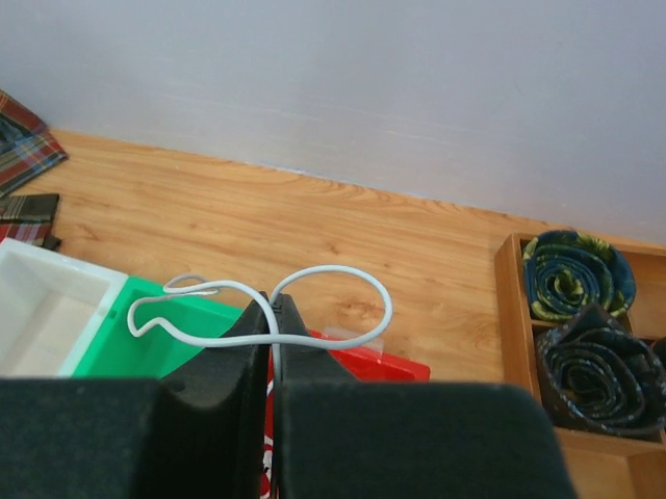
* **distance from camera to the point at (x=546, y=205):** 47 cm
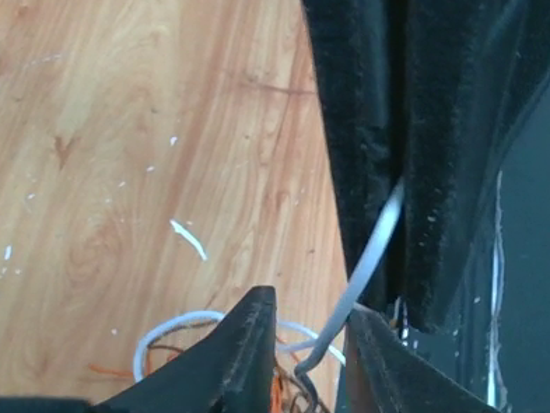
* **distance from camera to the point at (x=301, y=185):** 42 cm
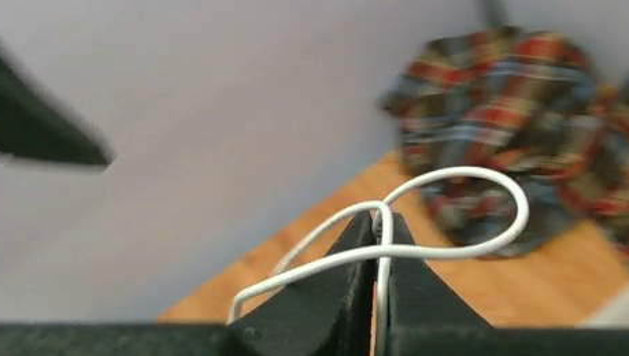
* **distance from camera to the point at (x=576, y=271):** 55 cm
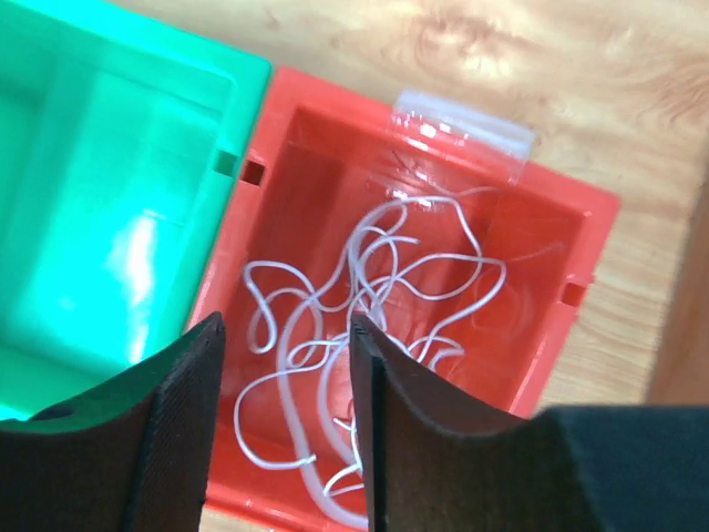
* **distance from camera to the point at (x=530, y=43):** 23 cm
